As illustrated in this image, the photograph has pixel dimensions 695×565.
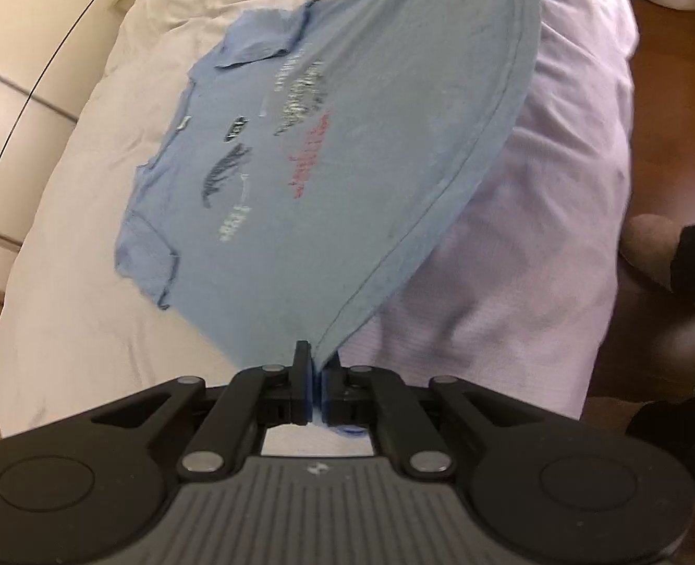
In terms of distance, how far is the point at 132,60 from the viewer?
35.80 inches

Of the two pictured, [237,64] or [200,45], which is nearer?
[237,64]

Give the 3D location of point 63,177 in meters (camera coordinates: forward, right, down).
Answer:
(0.977, -0.909, -0.329)

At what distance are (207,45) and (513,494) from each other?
79.9 cm

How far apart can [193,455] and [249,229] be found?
0.320 metres

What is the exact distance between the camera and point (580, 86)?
24.3 centimetres

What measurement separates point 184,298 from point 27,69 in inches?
91.26

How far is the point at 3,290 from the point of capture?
5.692 feet

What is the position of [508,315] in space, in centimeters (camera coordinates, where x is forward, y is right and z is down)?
(22.8, 10.0, 2.1)

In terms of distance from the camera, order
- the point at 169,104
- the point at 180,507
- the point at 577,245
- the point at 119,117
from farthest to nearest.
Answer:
the point at 119,117 → the point at 169,104 → the point at 577,245 → the point at 180,507

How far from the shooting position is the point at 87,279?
60.7 cm

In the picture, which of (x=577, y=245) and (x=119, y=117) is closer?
(x=577, y=245)

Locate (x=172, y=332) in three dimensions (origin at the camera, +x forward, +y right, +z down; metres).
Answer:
(0.409, -0.197, 0.058)

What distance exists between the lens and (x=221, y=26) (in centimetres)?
60.2

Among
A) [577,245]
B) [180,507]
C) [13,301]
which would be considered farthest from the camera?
[13,301]

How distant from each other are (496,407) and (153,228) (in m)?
0.530

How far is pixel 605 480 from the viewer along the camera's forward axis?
0.050 m

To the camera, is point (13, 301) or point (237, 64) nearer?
point (237, 64)

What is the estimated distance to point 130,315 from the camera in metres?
0.480

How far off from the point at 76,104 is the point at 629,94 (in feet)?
8.527

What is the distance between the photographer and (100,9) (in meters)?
1.607

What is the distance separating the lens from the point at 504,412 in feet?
0.270

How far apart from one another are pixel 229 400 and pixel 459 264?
0.195 m
